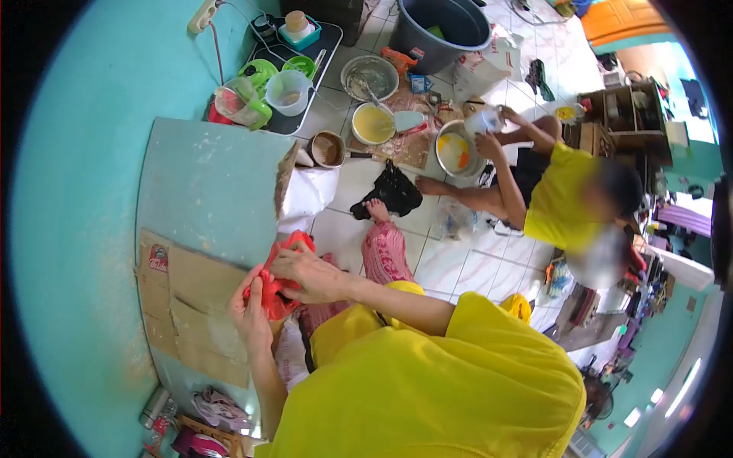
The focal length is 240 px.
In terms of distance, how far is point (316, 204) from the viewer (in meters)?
0.92

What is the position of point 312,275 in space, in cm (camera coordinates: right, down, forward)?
(-8.5, 6.1, 32.9)

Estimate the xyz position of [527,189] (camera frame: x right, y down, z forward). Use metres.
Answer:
(0.716, -0.199, 0.892)

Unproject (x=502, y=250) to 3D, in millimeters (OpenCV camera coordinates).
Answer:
(853, 114, 1362)

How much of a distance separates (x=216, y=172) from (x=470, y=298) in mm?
591

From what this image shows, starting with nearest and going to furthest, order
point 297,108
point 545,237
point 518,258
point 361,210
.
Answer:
point 545,237
point 297,108
point 361,210
point 518,258

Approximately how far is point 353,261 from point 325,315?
567 millimetres

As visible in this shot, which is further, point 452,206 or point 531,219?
point 452,206

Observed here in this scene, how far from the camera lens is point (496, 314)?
0.876 feet

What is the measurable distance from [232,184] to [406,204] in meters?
0.88

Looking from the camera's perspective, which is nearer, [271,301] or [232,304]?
[232,304]

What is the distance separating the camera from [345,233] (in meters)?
1.19

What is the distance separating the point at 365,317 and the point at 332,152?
84.5 centimetres

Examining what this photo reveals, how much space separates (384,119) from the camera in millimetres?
1015

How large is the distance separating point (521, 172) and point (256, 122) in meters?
1.18

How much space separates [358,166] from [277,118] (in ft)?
1.58

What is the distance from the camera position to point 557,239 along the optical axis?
2.115 feet

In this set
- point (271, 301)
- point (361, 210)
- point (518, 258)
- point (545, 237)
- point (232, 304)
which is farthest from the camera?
point (518, 258)

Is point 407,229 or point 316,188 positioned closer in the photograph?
point 316,188

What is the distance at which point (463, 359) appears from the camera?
18.8cm

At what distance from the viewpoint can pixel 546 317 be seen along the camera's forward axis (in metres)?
1.62

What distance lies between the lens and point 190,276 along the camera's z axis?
478 millimetres

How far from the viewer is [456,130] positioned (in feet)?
3.70
